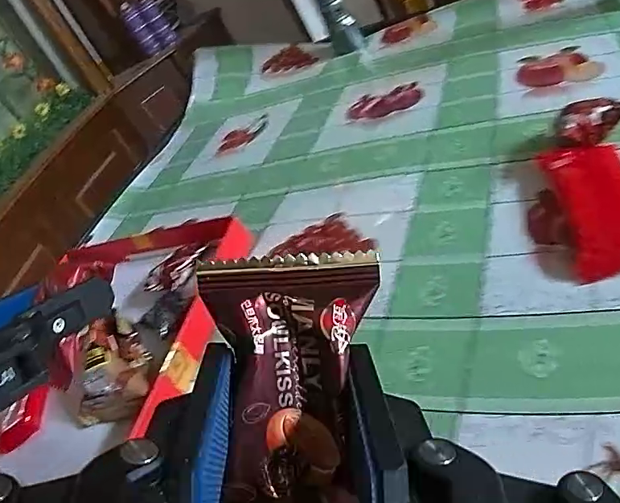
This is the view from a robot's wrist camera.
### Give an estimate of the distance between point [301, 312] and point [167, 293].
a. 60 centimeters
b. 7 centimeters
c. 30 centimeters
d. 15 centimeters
c

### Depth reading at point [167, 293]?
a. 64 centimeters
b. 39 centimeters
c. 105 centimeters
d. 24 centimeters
b

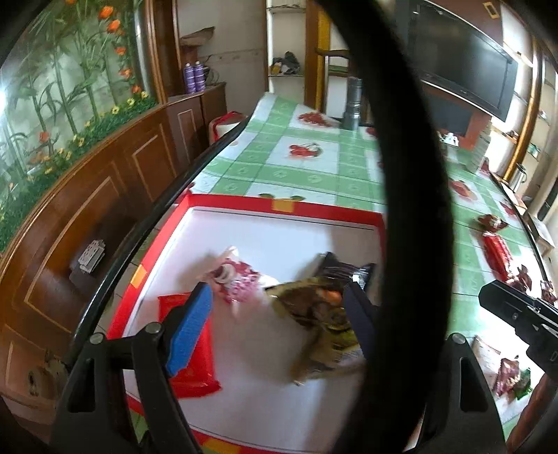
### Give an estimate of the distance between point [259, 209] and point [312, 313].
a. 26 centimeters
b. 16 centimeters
b

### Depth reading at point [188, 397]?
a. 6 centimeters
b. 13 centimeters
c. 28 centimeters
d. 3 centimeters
b

